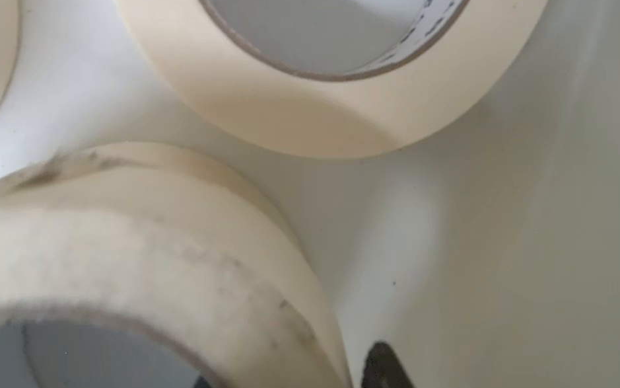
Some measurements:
What depth does the camera see the top roll at (79,271) at (cm)?
7.2 centimetres
Which has the lower depth value, the spot at (106,84) or the spot at (128,223)?
the spot at (128,223)
what depth is the spot at (401,4) at
Give it in cm.
14.1 centimetres
i need the depth for the spot at (517,353)
Give it in cm.
11.3 centimetres
